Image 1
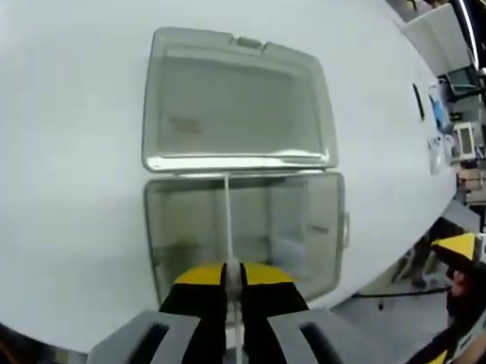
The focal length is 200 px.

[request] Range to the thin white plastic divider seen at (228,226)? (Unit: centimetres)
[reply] 17.2
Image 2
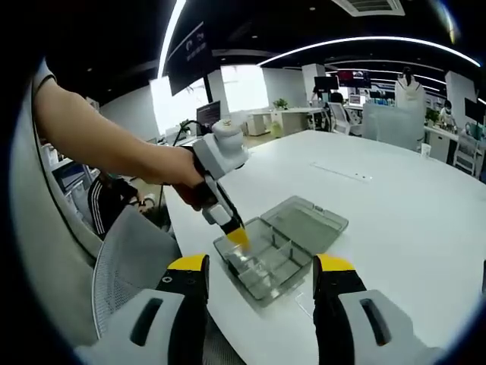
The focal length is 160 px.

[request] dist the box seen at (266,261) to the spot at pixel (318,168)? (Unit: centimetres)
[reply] 47.5
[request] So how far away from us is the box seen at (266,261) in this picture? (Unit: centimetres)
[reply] 25.5
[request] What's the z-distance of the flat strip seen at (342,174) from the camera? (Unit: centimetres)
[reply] 54.4
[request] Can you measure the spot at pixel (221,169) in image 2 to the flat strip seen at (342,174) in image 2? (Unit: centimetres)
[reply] 49.9
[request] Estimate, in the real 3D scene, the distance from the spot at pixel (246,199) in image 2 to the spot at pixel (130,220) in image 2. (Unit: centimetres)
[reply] 34.9
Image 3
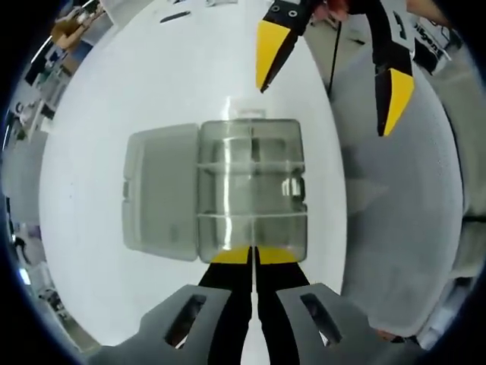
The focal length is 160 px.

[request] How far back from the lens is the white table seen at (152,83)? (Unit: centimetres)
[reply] 25.0
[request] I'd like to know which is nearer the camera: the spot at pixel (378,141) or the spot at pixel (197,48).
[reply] spot at pixel (378,141)
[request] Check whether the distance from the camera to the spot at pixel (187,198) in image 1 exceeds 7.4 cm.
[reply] yes
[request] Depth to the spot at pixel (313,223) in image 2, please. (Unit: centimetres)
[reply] 33.4
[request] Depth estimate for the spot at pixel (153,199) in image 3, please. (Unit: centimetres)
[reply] 19.1
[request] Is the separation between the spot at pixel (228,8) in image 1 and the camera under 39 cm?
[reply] yes
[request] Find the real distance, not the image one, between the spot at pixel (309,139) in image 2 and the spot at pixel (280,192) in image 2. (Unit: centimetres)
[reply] 67.2
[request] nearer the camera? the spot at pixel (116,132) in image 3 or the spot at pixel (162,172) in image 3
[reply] spot at pixel (162,172) in image 3
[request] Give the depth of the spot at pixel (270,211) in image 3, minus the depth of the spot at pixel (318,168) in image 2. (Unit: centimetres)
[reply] -40.9
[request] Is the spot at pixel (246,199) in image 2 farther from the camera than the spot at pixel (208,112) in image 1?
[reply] yes
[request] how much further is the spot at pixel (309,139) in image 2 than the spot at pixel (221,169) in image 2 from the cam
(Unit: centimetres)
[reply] 80.5
